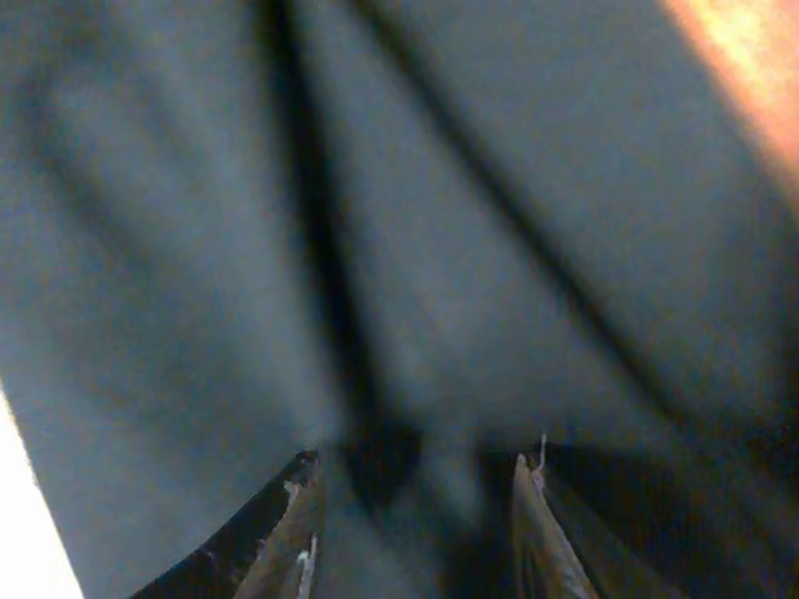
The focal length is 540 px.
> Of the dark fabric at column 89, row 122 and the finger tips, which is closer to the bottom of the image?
The finger tips are nearer the bottom of the image than the dark fabric at column 89, row 122.
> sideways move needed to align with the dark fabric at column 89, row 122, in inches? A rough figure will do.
Best guess: 3in to the left.
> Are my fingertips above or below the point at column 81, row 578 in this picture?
The fingertips appear above the point at column 81, row 578 in the picture.
